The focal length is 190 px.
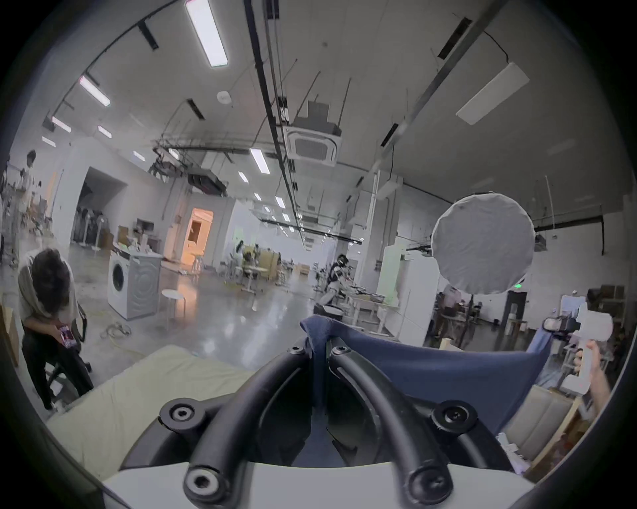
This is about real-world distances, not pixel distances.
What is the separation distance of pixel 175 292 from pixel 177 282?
264.9 cm

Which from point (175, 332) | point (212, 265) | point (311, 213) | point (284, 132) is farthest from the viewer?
point (311, 213)

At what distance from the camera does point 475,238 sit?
100.4 centimetres

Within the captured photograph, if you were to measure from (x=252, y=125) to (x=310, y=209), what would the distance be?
4.240m

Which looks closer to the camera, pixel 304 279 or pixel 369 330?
pixel 369 330

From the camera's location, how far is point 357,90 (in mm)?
3206

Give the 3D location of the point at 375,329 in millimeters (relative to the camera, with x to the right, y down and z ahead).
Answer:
(1368, 1790, 4216)

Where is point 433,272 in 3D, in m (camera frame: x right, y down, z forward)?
(1.926, 0.285, 2.797)

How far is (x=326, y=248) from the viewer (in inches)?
298.08

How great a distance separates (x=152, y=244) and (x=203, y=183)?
2995 mm

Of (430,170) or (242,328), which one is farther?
(430,170)

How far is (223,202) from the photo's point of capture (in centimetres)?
666.4

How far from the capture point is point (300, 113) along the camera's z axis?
171.28 inches

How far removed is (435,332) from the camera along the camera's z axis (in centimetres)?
403.3

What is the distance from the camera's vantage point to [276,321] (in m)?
3.554

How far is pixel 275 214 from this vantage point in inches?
307.43

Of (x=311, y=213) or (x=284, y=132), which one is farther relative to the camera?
(x=311, y=213)

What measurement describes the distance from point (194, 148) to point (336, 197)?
5.918 meters

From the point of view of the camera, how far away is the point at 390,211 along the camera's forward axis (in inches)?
250.60

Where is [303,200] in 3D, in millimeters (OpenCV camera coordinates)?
(-677, -2400, 8099)

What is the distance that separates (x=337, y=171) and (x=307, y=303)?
5078mm

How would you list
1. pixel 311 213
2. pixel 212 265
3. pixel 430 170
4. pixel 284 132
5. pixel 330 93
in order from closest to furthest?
pixel 284 132 → pixel 330 93 → pixel 430 170 → pixel 212 265 → pixel 311 213

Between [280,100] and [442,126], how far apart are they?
4.222 metres
